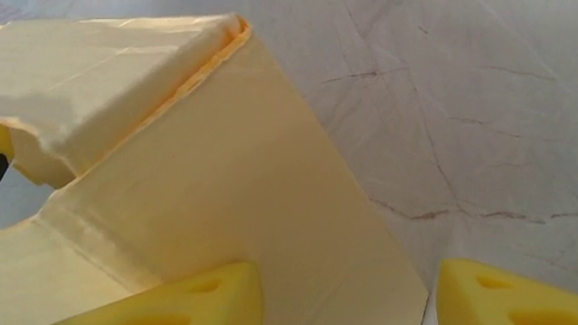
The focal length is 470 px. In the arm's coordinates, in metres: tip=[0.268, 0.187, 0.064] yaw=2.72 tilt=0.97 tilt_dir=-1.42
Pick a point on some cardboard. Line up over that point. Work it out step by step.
Cardboard: pixel (218, 171)
Spot straight below the gripper: (466, 273)
Offset right in the picture ≈ -0.009 m
Offset up in the picture ≈ 0.020 m
Picture right, in the arm's axes = (cos(yaw), sin(yaw)) = (cos(2.72), sin(2.72)) = (-0.912, 0.409)
Picture up, in the arm's axes = (-sin(yaw), cos(yaw)) = (-0.409, -0.912)
Move = offset right × picture right + offset up × picture up = -0.009 × (-0.912, 0.409) + 0.020 × (-0.409, -0.912) = (0.000, -0.022) m
New position = tip + move = (0.268, 0.187) + (0.000, -0.022) = (0.268, 0.165) m
Length of the move = √(0.000² + (-0.022)²) = 0.022 m
Lined up before moving (within 0.02 m)? 0.022 ≥ 0.02, so no
